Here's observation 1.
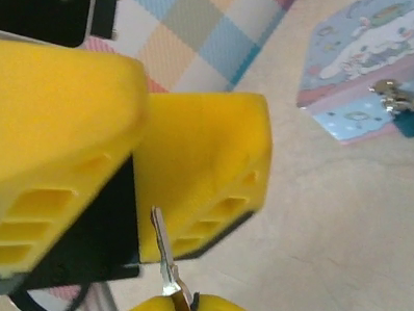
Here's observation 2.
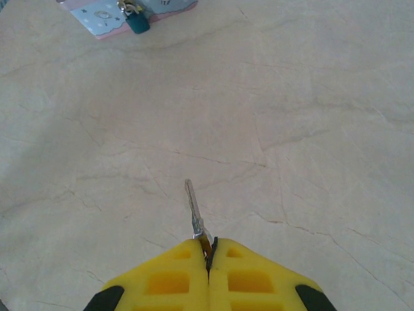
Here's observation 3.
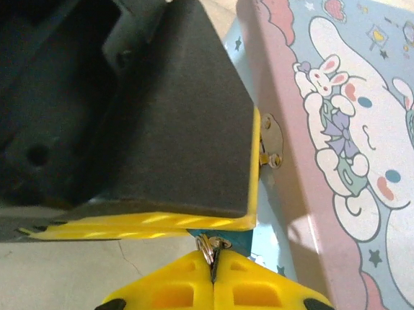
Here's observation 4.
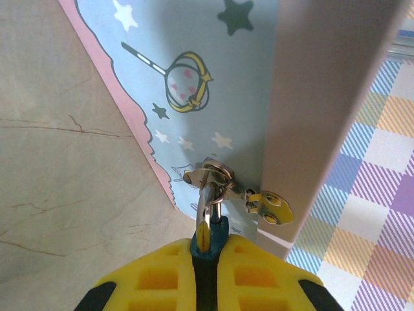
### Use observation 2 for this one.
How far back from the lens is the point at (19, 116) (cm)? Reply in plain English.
Its depth is about 42.0 cm.

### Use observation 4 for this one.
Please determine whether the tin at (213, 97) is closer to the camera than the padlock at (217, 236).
yes

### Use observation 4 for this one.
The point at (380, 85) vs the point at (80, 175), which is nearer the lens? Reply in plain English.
the point at (80, 175)

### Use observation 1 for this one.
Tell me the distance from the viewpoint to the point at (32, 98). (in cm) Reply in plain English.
Looks like 7.0 cm.

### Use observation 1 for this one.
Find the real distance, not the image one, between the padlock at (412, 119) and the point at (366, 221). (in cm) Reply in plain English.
Around 9.8 cm, point to point.

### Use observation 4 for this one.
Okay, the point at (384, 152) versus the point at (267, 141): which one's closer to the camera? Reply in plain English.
The point at (267, 141), I think.

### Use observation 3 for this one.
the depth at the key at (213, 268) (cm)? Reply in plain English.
Roughly 7.8 cm.

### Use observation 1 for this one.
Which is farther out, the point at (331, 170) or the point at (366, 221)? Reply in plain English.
The point at (331, 170), I'd say.

